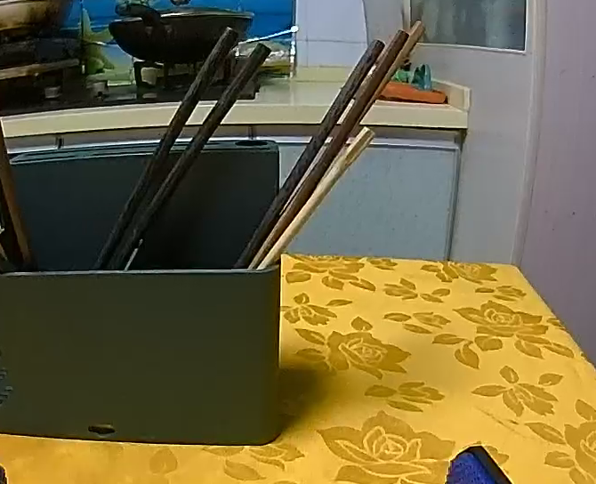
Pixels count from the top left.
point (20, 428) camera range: 29.2cm
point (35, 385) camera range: 28.0cm
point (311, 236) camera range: 103.2cm
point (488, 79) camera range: 84.3cm
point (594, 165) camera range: 71.8cm
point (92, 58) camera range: 141.0cm
